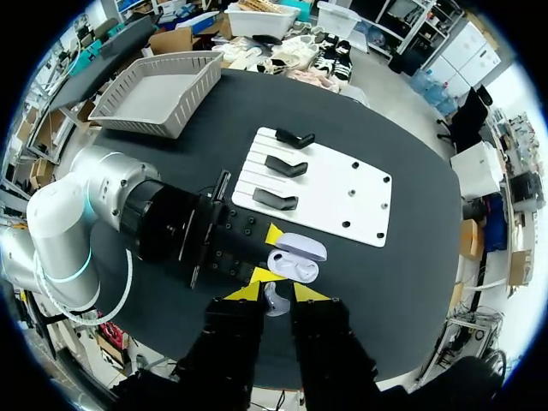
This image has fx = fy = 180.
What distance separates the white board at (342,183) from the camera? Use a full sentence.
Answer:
The white board at (342,183) is at a depth of 31.8 cm.
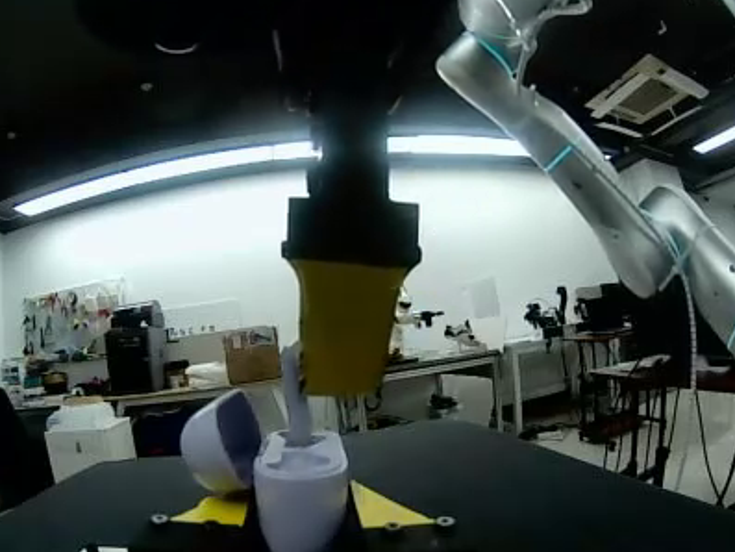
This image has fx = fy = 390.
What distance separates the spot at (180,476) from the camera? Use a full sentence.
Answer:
The spot at (180,476) is at a depth of 45.0 cm.
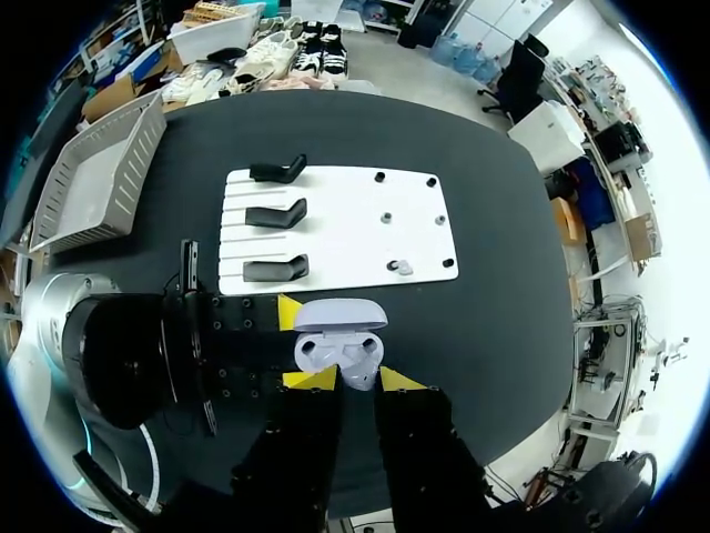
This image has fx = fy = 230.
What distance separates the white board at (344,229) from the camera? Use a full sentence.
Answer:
The white board at (344,229) is at a depth of 27.1 cm.
